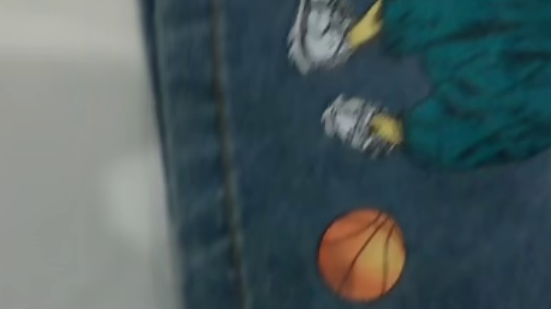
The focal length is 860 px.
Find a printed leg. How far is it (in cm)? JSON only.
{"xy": [366, 127], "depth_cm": 25.4}
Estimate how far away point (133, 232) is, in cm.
24.0
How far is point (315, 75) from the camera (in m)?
0.25
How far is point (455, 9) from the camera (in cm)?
25.6
